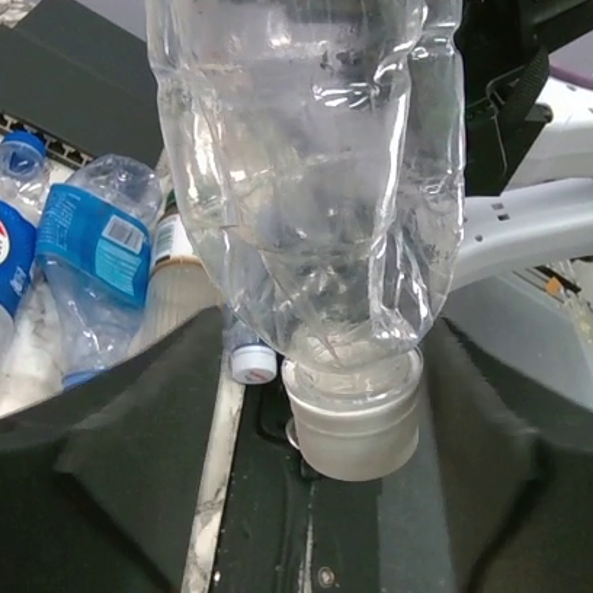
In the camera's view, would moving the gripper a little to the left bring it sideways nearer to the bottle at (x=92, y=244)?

yes

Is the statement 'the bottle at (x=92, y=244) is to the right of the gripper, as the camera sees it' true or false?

false

